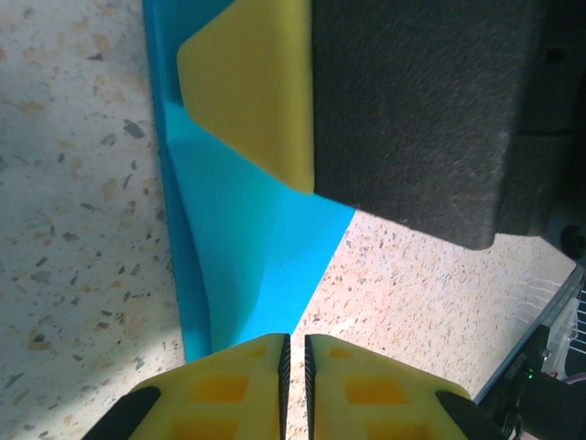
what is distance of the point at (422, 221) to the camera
6.1cm
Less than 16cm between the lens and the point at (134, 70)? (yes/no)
yes
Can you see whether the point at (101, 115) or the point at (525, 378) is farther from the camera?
the point at (525, 378)
